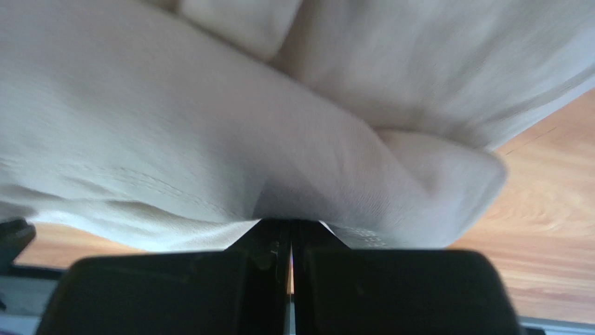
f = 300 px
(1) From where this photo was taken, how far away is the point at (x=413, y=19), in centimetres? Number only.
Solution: 8.7
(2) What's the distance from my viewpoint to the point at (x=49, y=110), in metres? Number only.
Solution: 0.100
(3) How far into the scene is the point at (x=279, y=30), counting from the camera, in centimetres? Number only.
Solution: 8.9
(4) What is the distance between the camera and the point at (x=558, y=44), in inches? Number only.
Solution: 3.5
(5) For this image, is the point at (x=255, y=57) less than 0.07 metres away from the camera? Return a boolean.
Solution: false
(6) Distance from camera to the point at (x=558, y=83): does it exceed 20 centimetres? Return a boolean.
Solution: false
